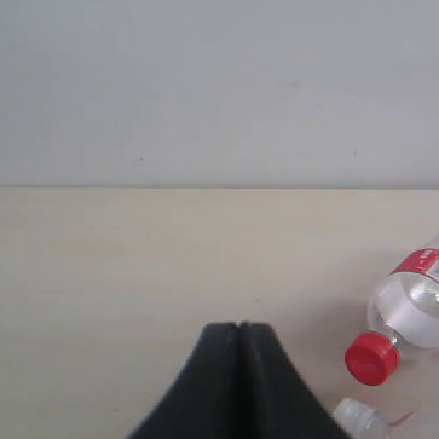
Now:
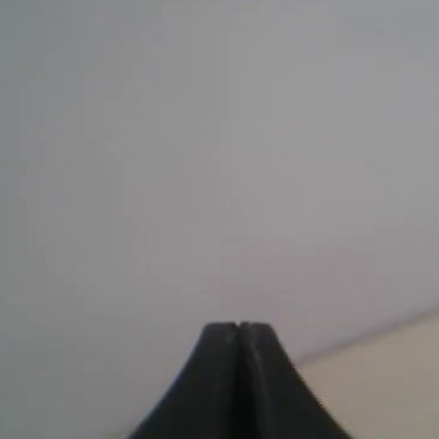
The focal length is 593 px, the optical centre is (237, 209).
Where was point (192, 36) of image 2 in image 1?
out of view
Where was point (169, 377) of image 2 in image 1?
[97, 124]
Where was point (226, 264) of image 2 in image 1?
[193, 17]
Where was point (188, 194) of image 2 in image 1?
out of view
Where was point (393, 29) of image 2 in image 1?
out of view
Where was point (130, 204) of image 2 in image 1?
out of view
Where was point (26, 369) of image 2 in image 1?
out of view
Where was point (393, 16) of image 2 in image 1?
out of view
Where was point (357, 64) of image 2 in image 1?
out of view
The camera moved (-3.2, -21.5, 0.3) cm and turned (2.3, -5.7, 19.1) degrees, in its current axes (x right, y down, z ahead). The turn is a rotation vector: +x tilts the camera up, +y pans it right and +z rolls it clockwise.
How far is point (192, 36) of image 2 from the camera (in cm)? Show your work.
In image 1: out of view, so can't triangulate
Estimated depth ≈ 51.1 cm
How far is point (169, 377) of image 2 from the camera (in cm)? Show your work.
In image 1: (97, 124)
Lens distortion: small
Corrected for the turn = (97, 124) rotated by (-2.3, 5.7, -19.1) degrees = (142, 189)
Shift in y = 189 - 377 = -188 px
Pixels from centre = 189 - 209 = -20 px
Depth = (focal length · move down - pixels from centre · move ahead) / shift = (593 · (-21.5) - (-20) · 0.3) / (-188) = (-12749.5 - (-6)) / (-188) = -12743.5 / (-188) = 67.8 cm
